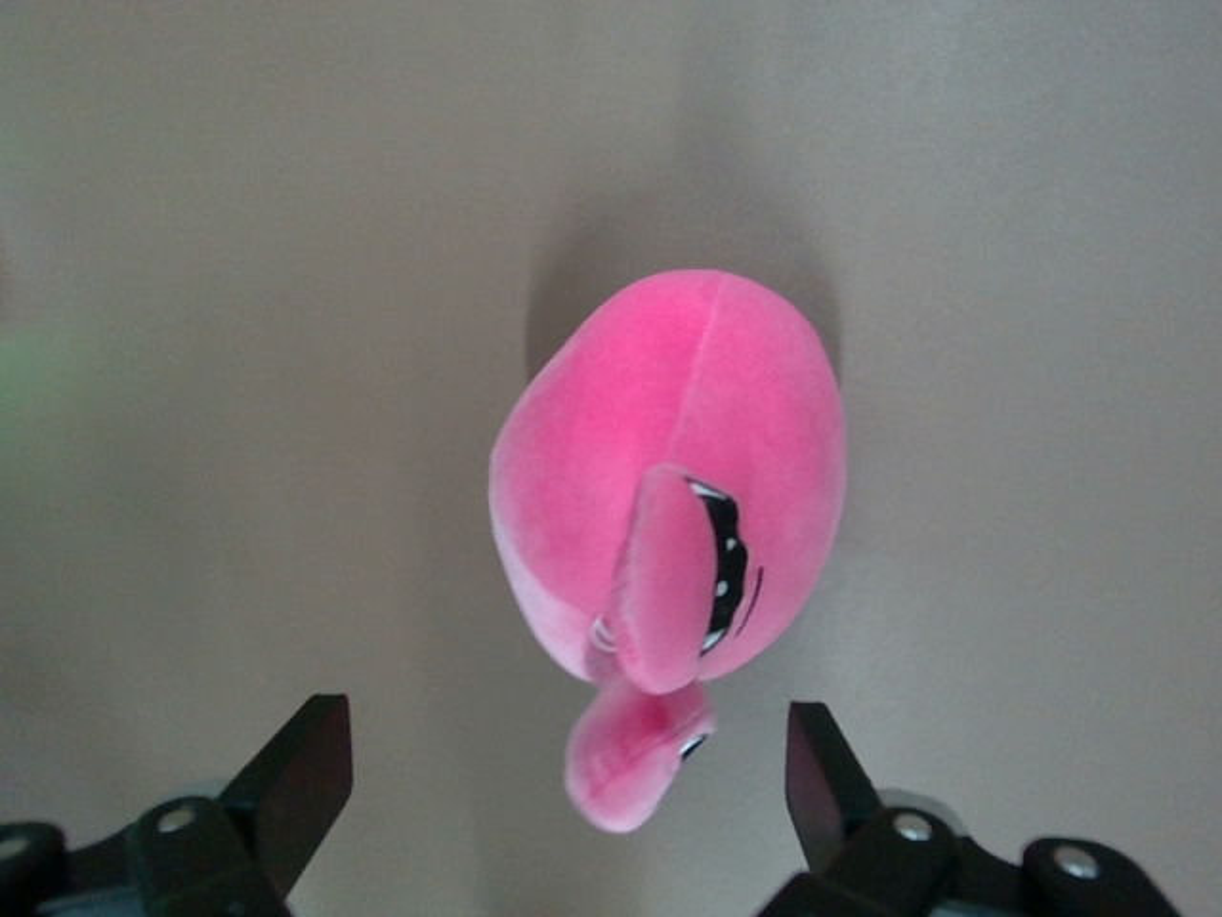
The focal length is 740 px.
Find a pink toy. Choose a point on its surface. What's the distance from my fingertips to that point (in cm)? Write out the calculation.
Where the fingertips would meet: pixel (570, 746), depth ≈ 16.4 cm
Pink toy: pixel (669, 486), depth ≈ 20.1 cm
Ahead = object depth - fingertip depth = 20.1 - 16.4 = 3.7 cm
Right of the fingertips ≈ 2.5 cm
Down from the fingertips ≈ -5.7 cm
Total distance = √(ahead² + right² + down²) = √(3.7² + 2.5² + (-5.7)²) = 7.2 cm
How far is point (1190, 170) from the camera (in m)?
0.28
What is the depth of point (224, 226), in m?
0.40
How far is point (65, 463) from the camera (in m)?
0.49
